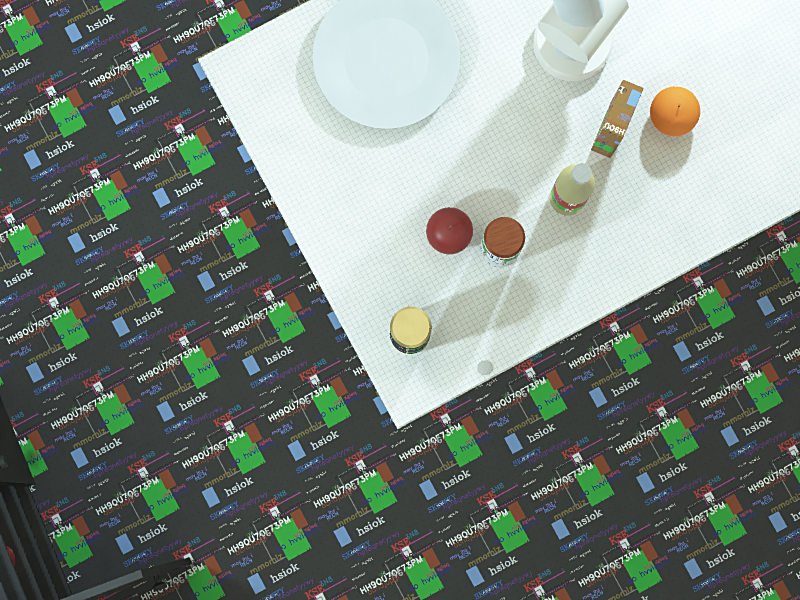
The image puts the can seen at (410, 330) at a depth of 2.94 meters.
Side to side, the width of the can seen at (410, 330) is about 0.06 meters.
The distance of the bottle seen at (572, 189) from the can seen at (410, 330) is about 0.34 meters.
